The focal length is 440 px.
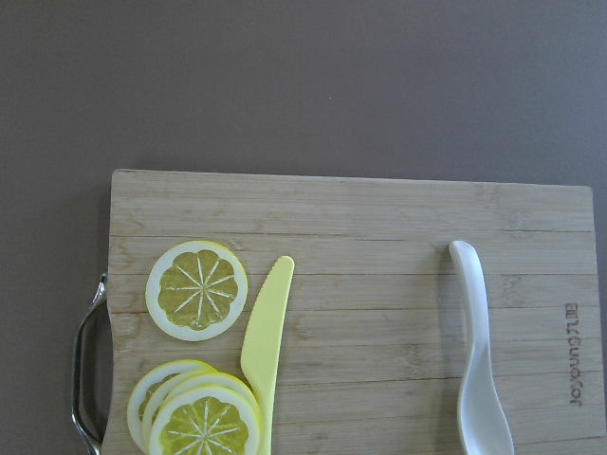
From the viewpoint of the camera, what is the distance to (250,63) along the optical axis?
0.986 ft

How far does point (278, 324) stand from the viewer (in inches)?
10.43

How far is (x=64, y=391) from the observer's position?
0.260 m

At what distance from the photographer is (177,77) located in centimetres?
29.1

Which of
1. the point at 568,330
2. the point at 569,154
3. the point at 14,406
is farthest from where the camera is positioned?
the point at 569,154

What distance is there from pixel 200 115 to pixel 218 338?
144 mm

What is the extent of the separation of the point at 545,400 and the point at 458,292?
0.314 feet

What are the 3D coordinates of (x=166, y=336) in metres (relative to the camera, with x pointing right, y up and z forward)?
(-0.080, -0.062, 0.257)

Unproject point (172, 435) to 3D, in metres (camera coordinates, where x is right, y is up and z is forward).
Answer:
(-0.071, -0.111, 0.238)

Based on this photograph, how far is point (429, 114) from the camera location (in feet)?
1.043

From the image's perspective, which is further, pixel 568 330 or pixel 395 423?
pixel 568 330

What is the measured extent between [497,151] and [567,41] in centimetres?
11.3

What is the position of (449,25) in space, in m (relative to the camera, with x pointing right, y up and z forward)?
(0.108, 0.153, 0.328)

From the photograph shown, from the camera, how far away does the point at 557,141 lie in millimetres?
333

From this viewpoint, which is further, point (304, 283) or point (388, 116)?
point (388, 116)

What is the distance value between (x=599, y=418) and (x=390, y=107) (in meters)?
0.262

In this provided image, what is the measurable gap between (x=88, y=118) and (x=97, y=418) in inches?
7.23

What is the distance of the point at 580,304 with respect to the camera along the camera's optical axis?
311mm

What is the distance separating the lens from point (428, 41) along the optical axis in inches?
12.77

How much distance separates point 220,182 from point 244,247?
4.3 cm

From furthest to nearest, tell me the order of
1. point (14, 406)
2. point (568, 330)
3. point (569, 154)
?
point (569, 154)
point (568, 330)
point (14, 406)

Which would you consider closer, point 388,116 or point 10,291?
point 10,291

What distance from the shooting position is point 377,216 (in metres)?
0.290
